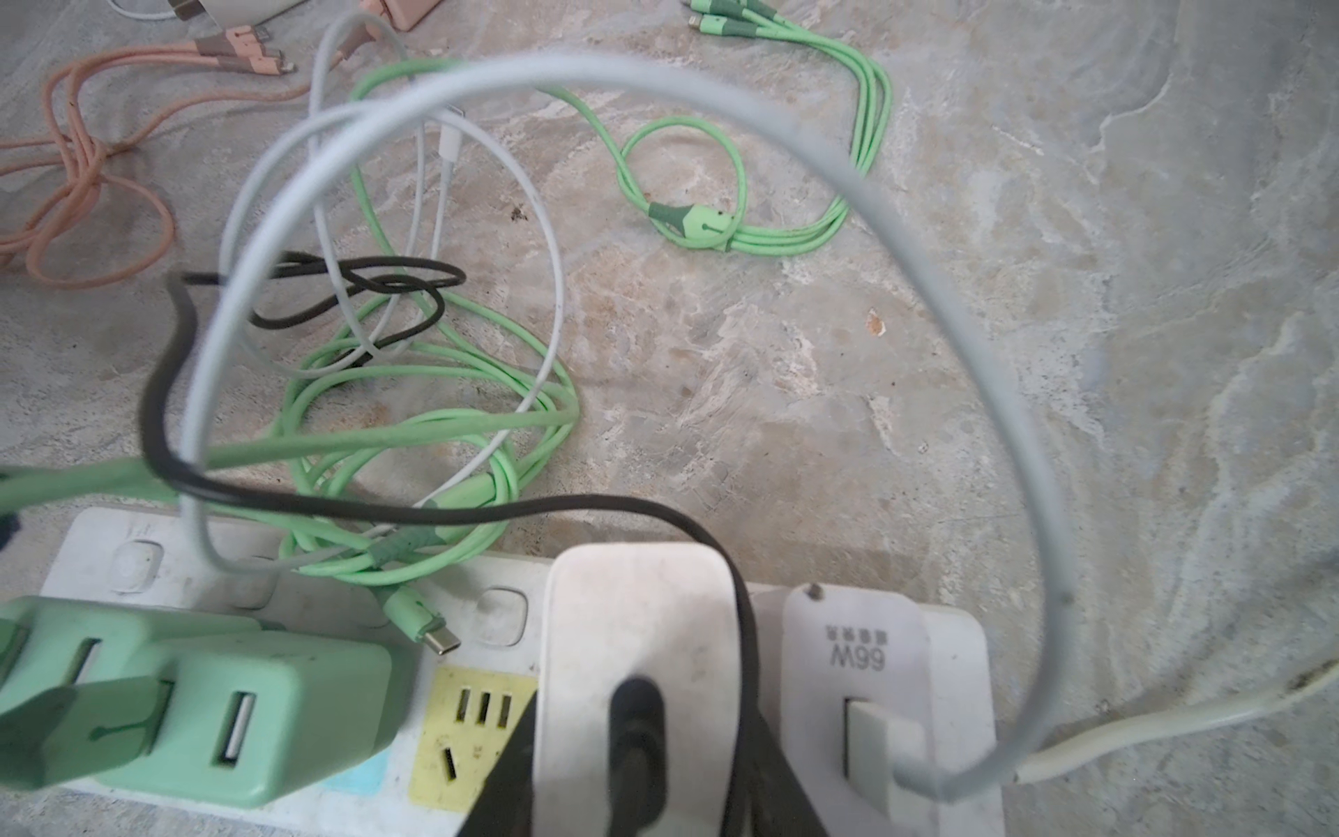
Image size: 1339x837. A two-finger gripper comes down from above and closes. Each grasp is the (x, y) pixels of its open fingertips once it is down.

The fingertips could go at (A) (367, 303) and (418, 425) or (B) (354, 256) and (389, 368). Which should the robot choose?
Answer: B

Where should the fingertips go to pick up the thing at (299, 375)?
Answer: [[384, 249], [424, 337]]

